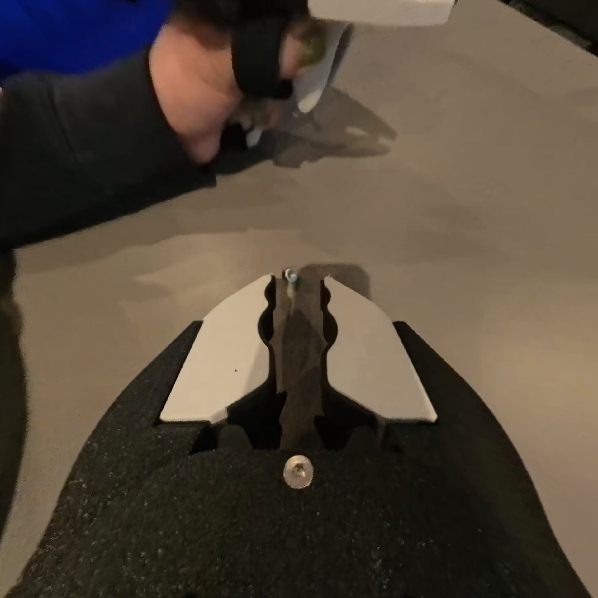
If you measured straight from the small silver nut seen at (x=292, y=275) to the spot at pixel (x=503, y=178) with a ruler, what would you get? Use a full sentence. A straight line from the small silver nut seen at (x=292, y=275) to the spot at pixel (x=503, y=178) would be 17.1 cm long.
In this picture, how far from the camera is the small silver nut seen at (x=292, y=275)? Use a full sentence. From the lens, the small silver nut seen at (x=292, y=275) is about 16.3 cm away.
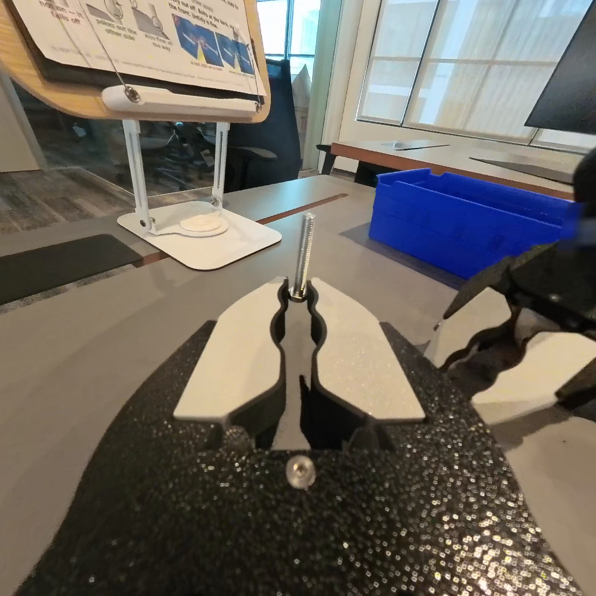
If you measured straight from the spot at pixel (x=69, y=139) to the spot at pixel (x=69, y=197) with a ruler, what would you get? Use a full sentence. A straight line from the spot at pixel (x=69, y=139) to the spot at pixel (x=69, y=197) would be 127.6 cm long.
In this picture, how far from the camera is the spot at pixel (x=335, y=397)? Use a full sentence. From the lens, the spot at pixel (x=335, y=397) is about 6.8 cm away.
